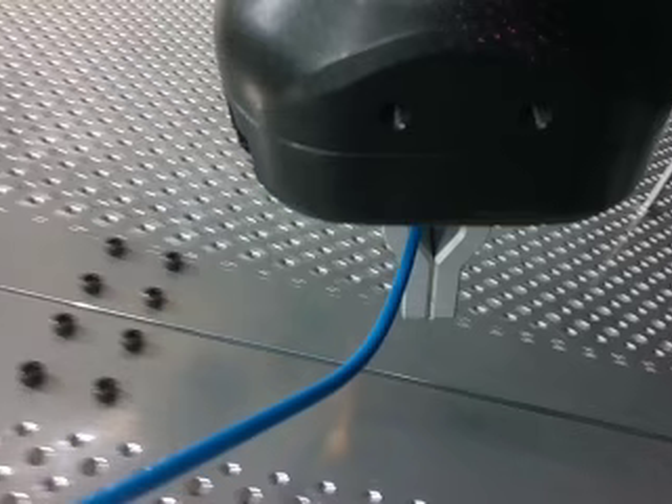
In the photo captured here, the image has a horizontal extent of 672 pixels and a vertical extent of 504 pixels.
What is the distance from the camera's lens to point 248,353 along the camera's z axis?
1.019ft

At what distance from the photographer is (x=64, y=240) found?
0.343 metres

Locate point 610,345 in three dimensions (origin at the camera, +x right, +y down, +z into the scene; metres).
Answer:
(0.169, 0.058, 0.382)

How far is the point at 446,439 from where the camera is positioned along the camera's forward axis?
0.971ft

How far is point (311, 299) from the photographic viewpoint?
0.351 m

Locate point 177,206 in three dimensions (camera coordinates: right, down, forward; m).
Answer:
(-0.094, -0.027, 0.388)

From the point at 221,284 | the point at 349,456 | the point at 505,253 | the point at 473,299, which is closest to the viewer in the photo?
the point at 349,456

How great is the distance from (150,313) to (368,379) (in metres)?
0.111

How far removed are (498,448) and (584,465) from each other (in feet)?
0.149

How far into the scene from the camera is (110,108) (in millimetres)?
459

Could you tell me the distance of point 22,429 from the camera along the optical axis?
254 millimetres

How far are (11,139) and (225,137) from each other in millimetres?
133

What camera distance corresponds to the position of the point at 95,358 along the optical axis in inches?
11.35

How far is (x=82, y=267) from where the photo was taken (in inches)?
13.03

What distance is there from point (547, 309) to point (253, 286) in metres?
0.185

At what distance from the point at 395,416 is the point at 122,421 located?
0.394 feet

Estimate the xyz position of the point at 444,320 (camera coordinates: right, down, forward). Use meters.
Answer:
(0.062, 0.039, 0.363)

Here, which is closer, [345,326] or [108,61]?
[345,326]

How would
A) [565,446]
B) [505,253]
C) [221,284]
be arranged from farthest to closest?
1. [505,253]
2. [221,284]
3. [565,446]

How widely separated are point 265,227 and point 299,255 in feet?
0.098

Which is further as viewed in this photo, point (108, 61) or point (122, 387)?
point (108, 61)

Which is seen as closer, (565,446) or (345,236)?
(565,446)

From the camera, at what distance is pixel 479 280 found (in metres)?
0.403
